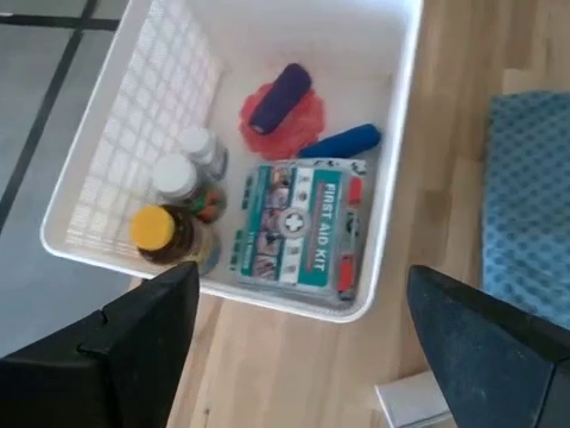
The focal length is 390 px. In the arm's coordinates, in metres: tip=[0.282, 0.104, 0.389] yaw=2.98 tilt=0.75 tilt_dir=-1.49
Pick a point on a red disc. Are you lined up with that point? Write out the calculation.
Red disc: at (303, 126)
Where the gripper would land if lowered vertically: (356, 349)
Error right in the image ≈ -0.047 m
Error up in the image ≈ 0.289 m
Image right, in the arm's axes = (cos(yaw), sin(yaw)) = (cos(2.98), sin(2.98)) = (-0.987, 0.161)
Image up, in the arm's axes = (-sin(yaw), cos(yaw)) = (-0.161, -0.987)
Move = error right × image right + error up × image up = -0.047 × (-0.987, 0.161) + 0.289 × (-0.161, -0.987) = (0.000, -0.293) m
Goal = tip + move = (0.282, 0.104) + (0.000, -0.293) = (0.282, -0.189) m
Length of the move = √(0.000² + (-0.293)²) = 0.293 m
Lined up (within 0.02 m)? 0.293 ≥ 0.02, so no
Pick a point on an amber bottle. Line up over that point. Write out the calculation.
Amber bottle: at (162, 232)
Where the gripper would land if lowered vertically: (356, 349)
Error right in the image ≈ -0.190 m
Error up in the image ≈ 0.115 m
Image right, in the arm's axes = (cos(yaw), sin(yaw)) = (cos(2.98), sin(2.98)) = (-0.987, 0.161)
Image up, in the arm's axes = (-sin(yaw), cos(yaw)) = (-0.161, -0.987)
Move = error right × image right + error up × image up = -0.190 × (-0.987, 0.161) + 0.115 × (-0.161, -0.987) = (0.169, -0.144) m
Goal = tip + move = (0.282, 0.104) + (0.169, -0.144) = (0.451, -0.040) m
Length of the move = √(0.169² + (-0.144)²) = 0.222 m
Lined up before moving (within 0.02 m)? 0.222 ≥ 0.02, so no
